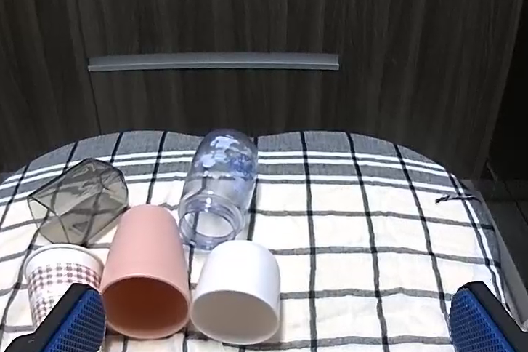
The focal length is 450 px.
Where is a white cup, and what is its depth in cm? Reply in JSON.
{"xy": [235, 297], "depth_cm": 31.4}
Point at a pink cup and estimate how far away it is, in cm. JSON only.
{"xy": [147, 274], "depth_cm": 31.2}
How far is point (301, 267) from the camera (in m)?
0.416
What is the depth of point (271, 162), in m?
0.554
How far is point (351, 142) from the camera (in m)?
0.594
